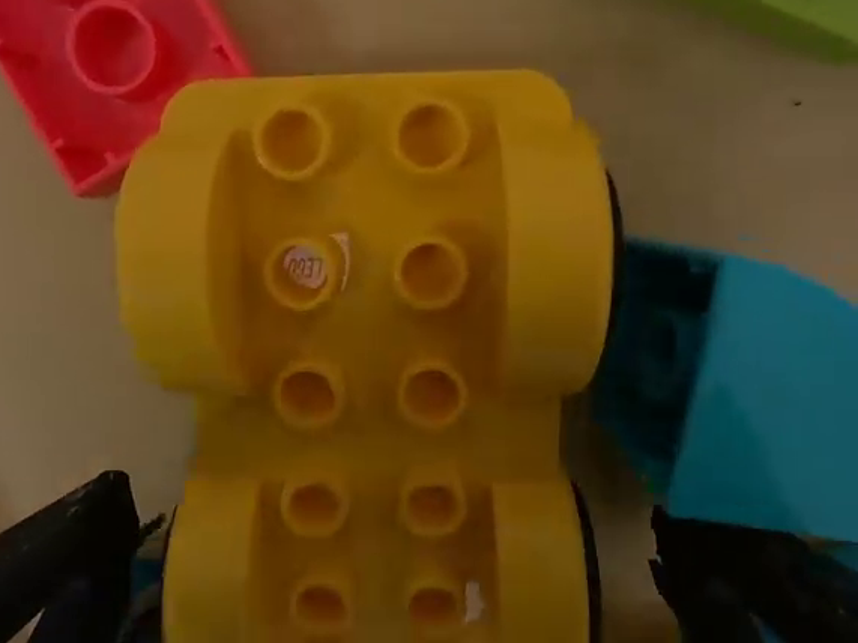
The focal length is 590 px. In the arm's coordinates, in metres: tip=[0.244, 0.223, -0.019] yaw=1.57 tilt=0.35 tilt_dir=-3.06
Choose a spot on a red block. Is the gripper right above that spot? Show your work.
Red block: at (98, 21)
Spot straight below the gripper: (393, 507)
Error right in the image ≈ -0.044 m
Error up in the image ≈ 0.076 m
Image right, in the arm's axes = (cos(yaw), sin(yaw)) = (cos(1.57), sin(1.57)) = (0.001, 1.000)
Image up, in the arm's axes = (-sin(yaw), cos(yaw)) = (-1.000, 0.001)
Move = error right × image right + error up × image up = -0.044 × (0.001, 1.000) + 0.076 × (-1.000, 0.001) = (-0.076, -0.044) m
Goal = tip + move = (0.244, 0.223) + (-0.076, -0.044) = (0.168, 0.179) m
Length of the move = √((-0.076)² + (-0.044)²) = 0.088 m
Lined up (within 0.02 m)? 0.088 ≥ 0.02, so no
